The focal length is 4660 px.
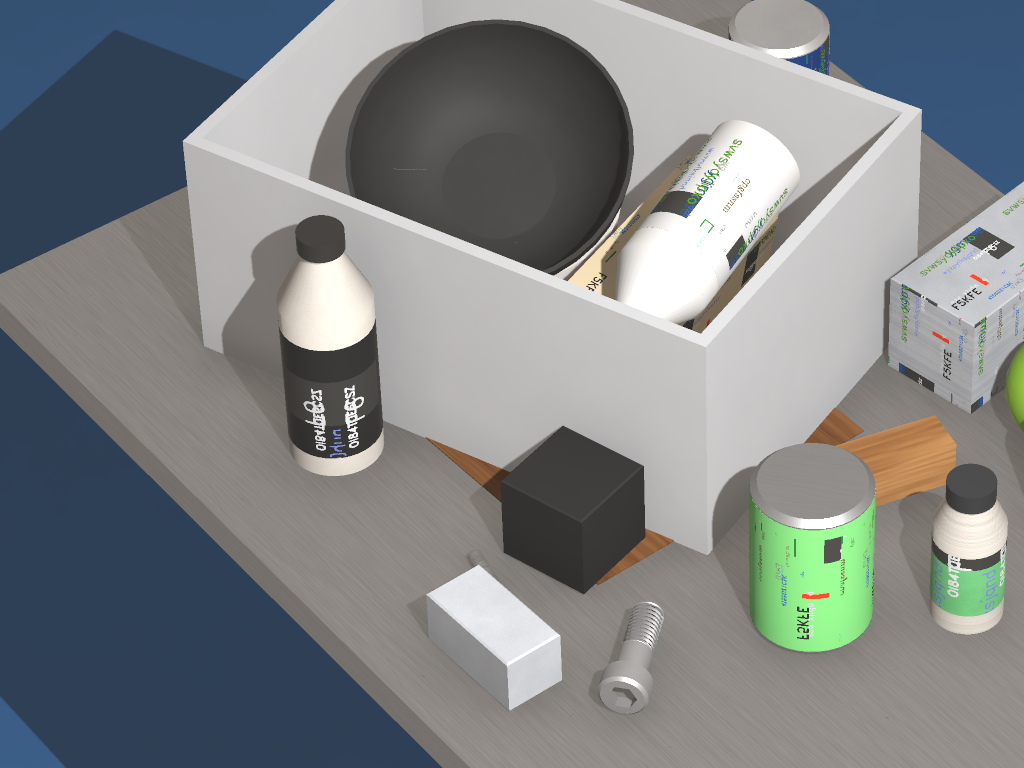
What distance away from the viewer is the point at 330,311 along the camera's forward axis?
9.296 ft

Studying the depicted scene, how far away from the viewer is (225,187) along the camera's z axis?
114.33 inches

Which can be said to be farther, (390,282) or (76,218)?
(76,218)

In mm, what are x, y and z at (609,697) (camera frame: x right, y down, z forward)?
(57, 185, 2747)

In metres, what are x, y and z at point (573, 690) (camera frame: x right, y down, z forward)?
(0.037, 0.182, 2.771)

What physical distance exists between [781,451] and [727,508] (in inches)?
4.17

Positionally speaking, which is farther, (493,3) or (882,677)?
(493,3)

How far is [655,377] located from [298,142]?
1.160ft

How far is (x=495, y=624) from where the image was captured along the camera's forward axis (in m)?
2.758

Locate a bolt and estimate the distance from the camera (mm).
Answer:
(633, 662), 2744 mm

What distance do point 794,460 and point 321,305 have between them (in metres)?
0.308

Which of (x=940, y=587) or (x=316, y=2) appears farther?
(x=316, y=2)

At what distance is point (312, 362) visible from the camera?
2856 mm

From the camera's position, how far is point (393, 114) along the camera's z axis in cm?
297.8

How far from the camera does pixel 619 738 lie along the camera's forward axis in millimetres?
2740

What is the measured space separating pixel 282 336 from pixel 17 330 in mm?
263

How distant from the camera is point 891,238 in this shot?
293.1 cm

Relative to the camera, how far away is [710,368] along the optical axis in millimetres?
2757

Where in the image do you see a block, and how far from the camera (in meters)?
(906, 458), 2.865 meters
